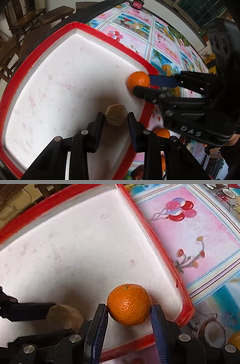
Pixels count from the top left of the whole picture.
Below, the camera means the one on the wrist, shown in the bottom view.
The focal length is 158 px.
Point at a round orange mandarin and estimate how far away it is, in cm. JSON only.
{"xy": [129, 304], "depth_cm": 11.3}
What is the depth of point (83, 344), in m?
0.07
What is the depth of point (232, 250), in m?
0.16
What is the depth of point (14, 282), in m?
0.18
